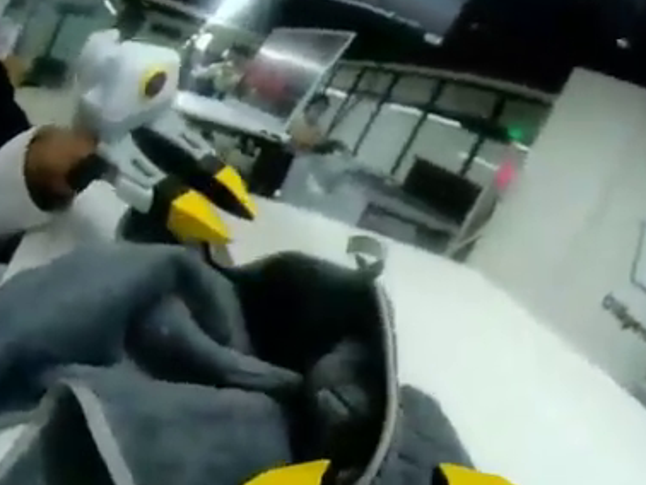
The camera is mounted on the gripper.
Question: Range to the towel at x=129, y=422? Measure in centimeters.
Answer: The camera is 10.6 cm from the towel at x=129, y=422.

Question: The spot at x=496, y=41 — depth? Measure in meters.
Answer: I'd estimate 3.135 m.

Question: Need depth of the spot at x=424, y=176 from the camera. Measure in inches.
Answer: Its depth is about 150.0 in.

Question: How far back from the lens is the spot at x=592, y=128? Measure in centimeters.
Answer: 213.8 cm from the camera.

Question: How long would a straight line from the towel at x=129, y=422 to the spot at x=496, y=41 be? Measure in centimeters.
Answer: My estimate is 420.9 cm.

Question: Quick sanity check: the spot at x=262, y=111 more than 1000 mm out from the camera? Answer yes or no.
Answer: No

